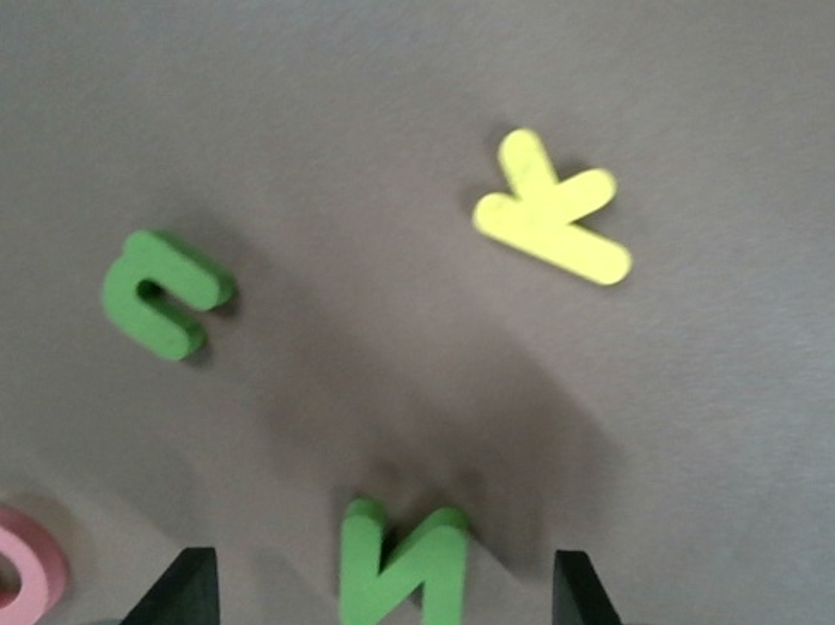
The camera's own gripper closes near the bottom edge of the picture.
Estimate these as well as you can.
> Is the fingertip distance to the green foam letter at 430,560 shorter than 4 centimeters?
Yes
